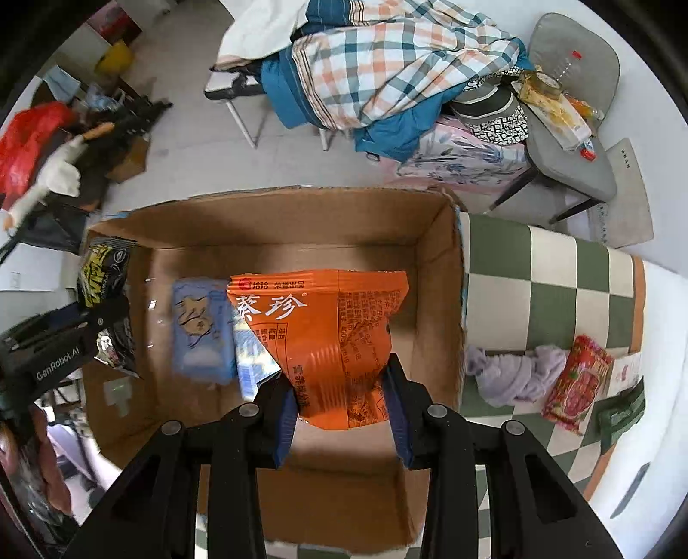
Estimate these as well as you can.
Question: Order point (484, 378) and point (505, 228) by distance to the camera: which is closest?
(A) point (484, 378)
(B) point (505, 228)
Answer: (A) point (484, 378)

Question: does the camera sit more than 180 cm from point (406, 157)
(A) No
(B) Yes
Answer: (A) No

Question: How far do you reckon point (540, 431) is from point (406, 157)?
(A) 78.9 cm
(B) 129.2 cm
(C) 211.5 cm
Answer: (A) 78.9 cm

Question: For this image, determine the depth of point (540, 431).
(A) 35.1 cm
(B) 22.5 cm
Answer: (B) 22.5 cm

Question: distance from camera to point (515, 102)?
(A) 30.7 cm
(B) 49.6 cm
(C) 80.1 cm
Answer: (B) 49.6 cm

